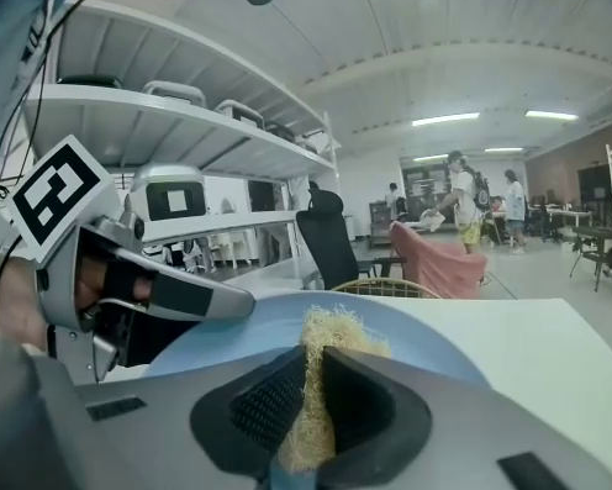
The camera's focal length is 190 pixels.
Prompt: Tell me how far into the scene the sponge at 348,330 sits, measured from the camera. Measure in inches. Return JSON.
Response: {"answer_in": 4.5}

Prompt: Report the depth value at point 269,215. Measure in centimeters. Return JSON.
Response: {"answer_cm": 91.3}

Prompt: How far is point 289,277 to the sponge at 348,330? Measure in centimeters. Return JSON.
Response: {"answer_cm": 113.8}

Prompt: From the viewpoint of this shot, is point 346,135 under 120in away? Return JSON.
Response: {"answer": false}

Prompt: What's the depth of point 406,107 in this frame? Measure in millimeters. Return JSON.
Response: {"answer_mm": 2802}

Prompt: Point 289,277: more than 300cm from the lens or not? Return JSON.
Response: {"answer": false}

